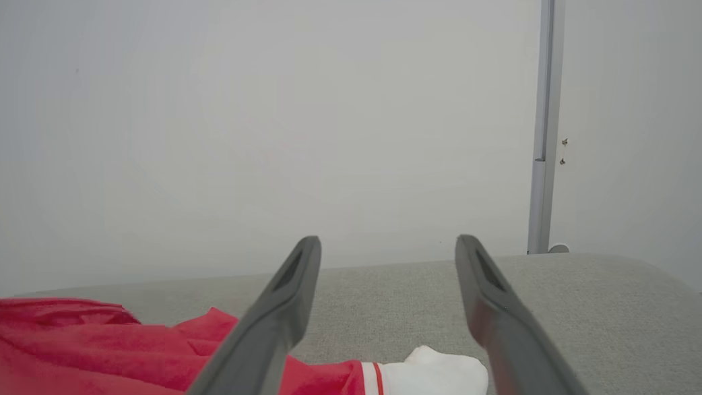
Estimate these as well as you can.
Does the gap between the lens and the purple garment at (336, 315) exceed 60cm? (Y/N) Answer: Not in this picture
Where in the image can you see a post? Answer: (541, 113)
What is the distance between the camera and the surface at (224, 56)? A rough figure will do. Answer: Roughly 56cm
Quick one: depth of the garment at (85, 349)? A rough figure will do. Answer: Roughly 28cm
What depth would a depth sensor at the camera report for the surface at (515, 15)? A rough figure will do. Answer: Roughly 50cm
